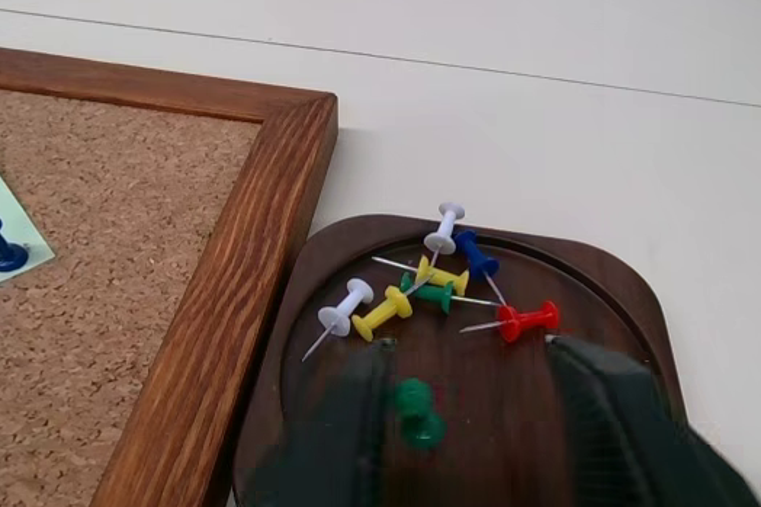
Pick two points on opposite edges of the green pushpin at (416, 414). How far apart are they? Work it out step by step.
Actual size ≈ 1.5 cm
Edges: (403, 381), (430, 448)
Size in pixels = √((430 − 403)² + (448 − 381)²) = 72 px
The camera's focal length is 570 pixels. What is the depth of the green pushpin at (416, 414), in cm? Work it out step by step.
Distance from the camera = focal length × actual size ÷ size in pixels = 570 × 1.5 ÷ 72 = 11.9 cm
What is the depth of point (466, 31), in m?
0.25
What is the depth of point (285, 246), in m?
0.14
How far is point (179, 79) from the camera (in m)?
0.18
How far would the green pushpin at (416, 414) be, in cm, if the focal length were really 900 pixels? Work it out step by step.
Distance from the camera = focal length × actual size ÷ size in pixels = 900 × 1.5 ÷ 72 = 18.8 cm
